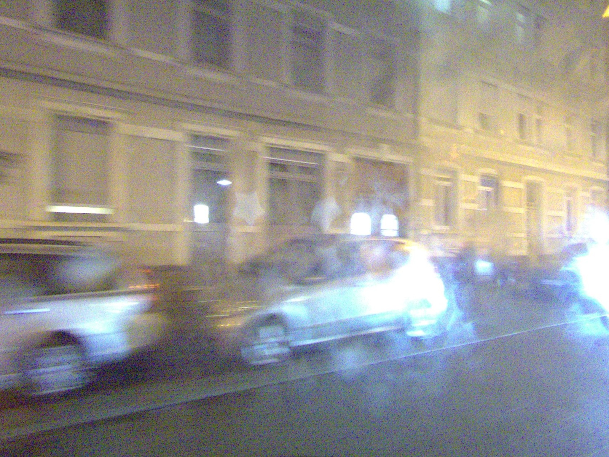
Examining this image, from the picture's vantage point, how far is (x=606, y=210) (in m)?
19.0

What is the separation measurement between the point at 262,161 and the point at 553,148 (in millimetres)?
14088

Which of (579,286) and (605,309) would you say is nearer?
(605,309)

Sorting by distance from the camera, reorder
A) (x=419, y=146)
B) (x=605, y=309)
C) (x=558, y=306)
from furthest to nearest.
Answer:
(x=419, y=146) > (x=558, y=306) > (x=605, y=309)

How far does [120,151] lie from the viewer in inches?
308

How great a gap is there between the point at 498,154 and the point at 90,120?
44.1 feet

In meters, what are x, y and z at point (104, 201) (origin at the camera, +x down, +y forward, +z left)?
(-0.55, 7.79, 4.16)

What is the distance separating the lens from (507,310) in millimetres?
7797

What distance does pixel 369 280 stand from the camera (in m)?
5.27

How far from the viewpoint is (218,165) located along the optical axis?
9.16 meters

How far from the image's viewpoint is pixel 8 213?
6.88 m

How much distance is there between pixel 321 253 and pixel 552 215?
1548 cm

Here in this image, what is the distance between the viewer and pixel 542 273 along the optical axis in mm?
9705

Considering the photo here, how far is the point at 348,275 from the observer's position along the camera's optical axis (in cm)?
515

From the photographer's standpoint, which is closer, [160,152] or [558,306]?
[160,152]

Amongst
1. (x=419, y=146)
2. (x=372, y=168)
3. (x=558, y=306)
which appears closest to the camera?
(x=558, y=306)

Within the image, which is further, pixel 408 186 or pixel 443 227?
pixel 443 227

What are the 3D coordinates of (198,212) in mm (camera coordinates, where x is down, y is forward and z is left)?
(-381, 9123, 2567)

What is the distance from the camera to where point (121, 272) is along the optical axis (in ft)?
13.2

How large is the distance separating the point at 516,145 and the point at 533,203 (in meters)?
2.71

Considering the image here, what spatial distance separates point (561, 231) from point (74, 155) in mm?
18496

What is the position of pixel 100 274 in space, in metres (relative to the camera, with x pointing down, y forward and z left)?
(0.47, 3.93, 2.14)

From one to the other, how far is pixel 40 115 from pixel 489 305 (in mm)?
9805
